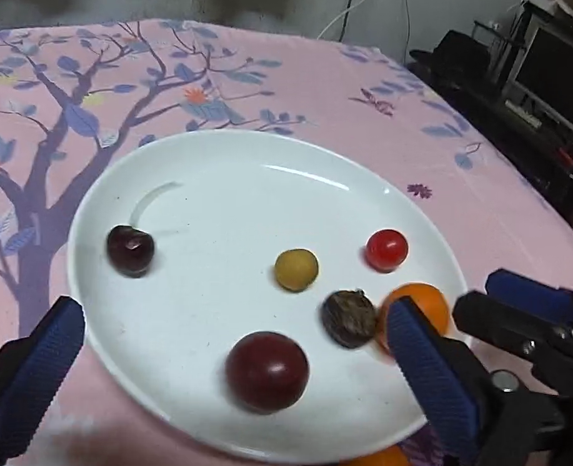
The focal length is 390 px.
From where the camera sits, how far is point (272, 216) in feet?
0.940

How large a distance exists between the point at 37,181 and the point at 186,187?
0.117 metres

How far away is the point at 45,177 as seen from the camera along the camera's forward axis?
9.75 inches

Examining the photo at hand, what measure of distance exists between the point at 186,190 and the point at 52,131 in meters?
0.146

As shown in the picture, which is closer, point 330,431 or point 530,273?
point 330,431

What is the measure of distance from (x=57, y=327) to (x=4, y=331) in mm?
123

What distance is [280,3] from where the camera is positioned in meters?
0.980

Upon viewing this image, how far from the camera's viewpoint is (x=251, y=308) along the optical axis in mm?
226

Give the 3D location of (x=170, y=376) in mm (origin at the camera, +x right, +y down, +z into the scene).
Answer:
(-55, 72, 174)

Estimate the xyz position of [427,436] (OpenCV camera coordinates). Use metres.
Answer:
(0.087, 0.122, 0.196)

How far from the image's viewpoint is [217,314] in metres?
0.214

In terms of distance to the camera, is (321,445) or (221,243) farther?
(221,243)

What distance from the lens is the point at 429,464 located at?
0.184 metres

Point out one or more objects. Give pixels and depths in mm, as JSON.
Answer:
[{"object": "cherry tomato", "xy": [386, 249], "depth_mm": 265}, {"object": "wrinkled dark fruit", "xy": [348, 318], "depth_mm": 215}, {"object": "small yellow fruit", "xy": [295, 269], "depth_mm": 232}, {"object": "white plate", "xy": [239, 172], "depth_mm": 301}, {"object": "dark plum", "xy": [268, 371], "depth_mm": 158}]

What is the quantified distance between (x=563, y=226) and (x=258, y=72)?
459 mm

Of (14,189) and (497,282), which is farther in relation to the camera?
(14,189)

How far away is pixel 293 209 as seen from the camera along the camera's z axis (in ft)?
0.976

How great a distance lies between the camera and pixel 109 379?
17.0cm
